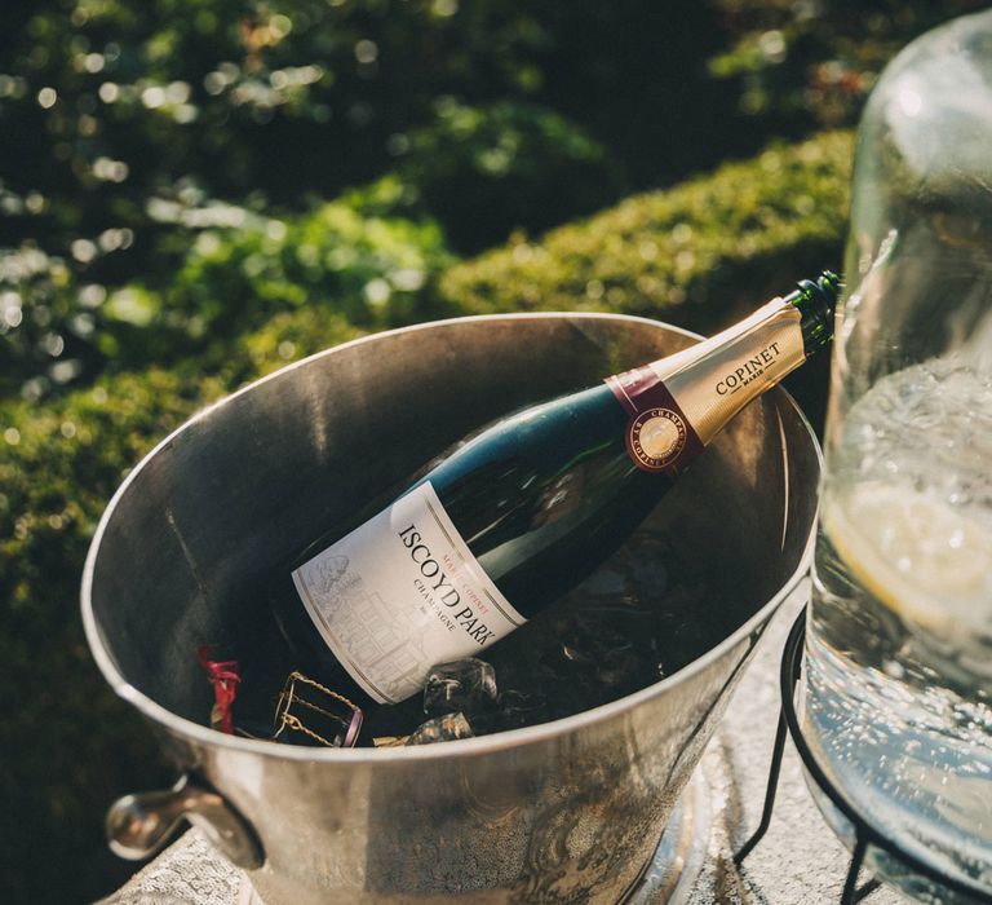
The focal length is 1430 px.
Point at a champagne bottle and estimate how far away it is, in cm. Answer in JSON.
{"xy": [525, 510], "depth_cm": 73.0}
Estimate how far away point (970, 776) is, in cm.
57.2
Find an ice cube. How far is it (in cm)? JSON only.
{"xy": [460, 688], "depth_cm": 63.0}
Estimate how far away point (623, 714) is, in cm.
50.5
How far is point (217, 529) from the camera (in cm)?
66.6
